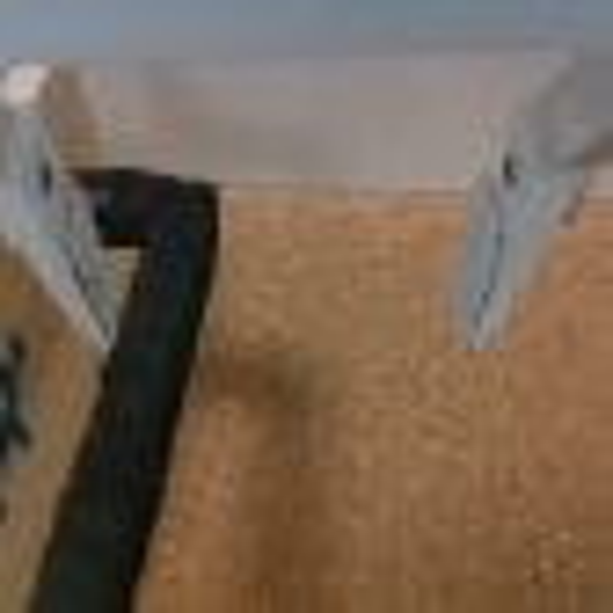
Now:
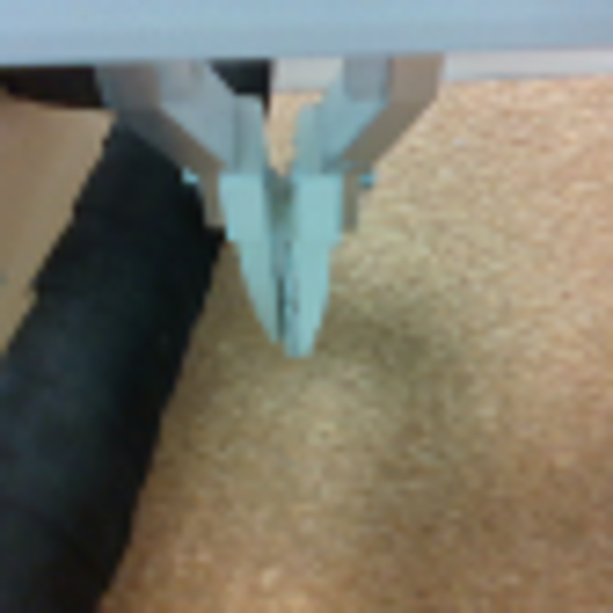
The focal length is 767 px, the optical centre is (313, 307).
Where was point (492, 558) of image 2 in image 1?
[319, 527]
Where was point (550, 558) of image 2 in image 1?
[355, 525]
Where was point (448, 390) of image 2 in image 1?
[293, 417]
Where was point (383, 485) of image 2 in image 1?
[249, 483]
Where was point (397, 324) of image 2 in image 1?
[258, 371]
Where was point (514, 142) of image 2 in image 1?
[340, 239]
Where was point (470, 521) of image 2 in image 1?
[306, 504]
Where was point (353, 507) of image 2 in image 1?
[229, 498]
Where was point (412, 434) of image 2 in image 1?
[268, 448]
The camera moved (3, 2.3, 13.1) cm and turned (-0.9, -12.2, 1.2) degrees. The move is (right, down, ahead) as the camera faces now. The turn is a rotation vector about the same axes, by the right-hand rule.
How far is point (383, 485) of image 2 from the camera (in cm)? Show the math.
In image 1: (249, 483)
Lens distortion: small
Without the rotation = (249, 483) rotated by (0.9, 12.2, -1.2) degrees = (417, 471)
Disparity in x = 417 - 383 = 34 px
Pixels from centre = 417 - 313 = 104 px
Depth = (focal length * move right - pixels from centre * move ahead) / disparity = (767 * 3 - 104 * 13.1) / 34 = (2301 - 1362.4) / 34 = 938.6 / 34 = 27.6 cm
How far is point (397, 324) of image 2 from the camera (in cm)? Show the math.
In image 1: (258, 371)
Lens distortion: small
Without the rotation = (258, 371) rotated by (0.9, 12.2, -1.2) degrees = (423, 359)
Disparity in y = 359 - 324 = 35 px
Pixels from centre = 359 - 307 = 52 px
Depth = (focal length * move down - pixels from centre * move ahead) / disparity = (767 * 2.3 - 52 * 13.1) / 35 = (1764.1 - 681.2) / 35 = 1082.9 / 35 = 30.9 cm
